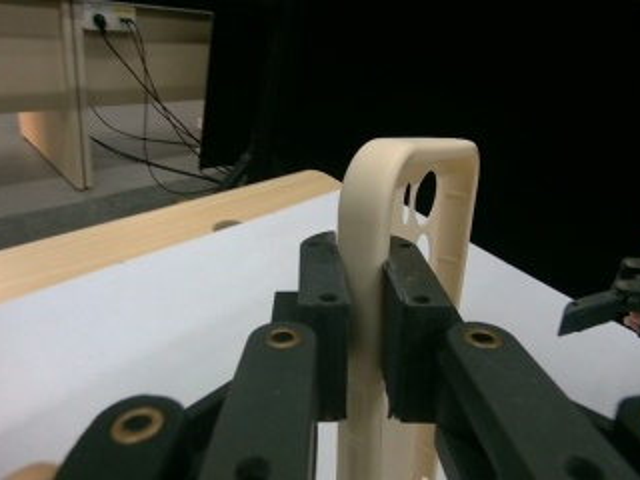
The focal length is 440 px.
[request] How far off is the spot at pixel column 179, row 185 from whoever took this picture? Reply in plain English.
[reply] Close to 6.0 feet.
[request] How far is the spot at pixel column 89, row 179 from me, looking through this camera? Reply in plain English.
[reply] It's 5.5 feet away.
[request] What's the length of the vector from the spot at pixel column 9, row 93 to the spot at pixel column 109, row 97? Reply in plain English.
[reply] It comes to 1.0 feet.
